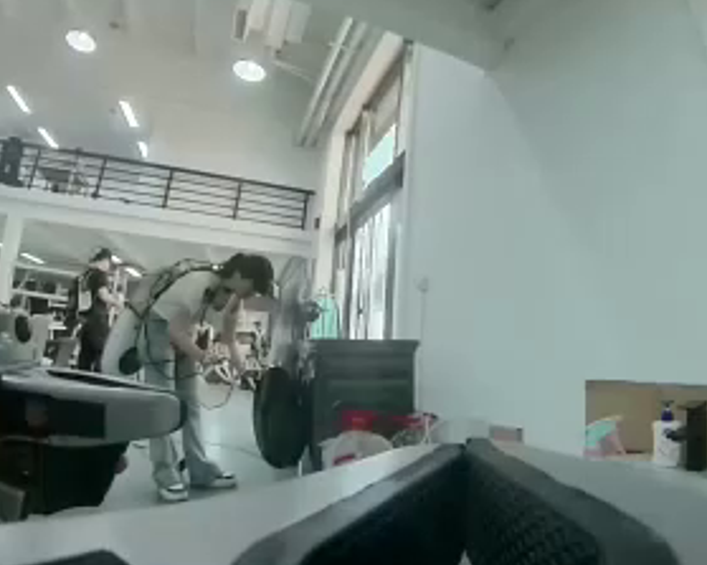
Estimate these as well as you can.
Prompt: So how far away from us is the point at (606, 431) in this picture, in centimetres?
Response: 56.9 cm

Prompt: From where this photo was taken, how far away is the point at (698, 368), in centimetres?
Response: 77.0 cm

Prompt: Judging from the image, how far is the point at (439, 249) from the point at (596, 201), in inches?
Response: 48.4 in

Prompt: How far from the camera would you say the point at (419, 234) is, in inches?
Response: 105.5 in

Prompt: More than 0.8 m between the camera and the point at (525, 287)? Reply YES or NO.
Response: YES

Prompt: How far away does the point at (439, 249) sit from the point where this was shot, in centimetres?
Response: 235.1 cm

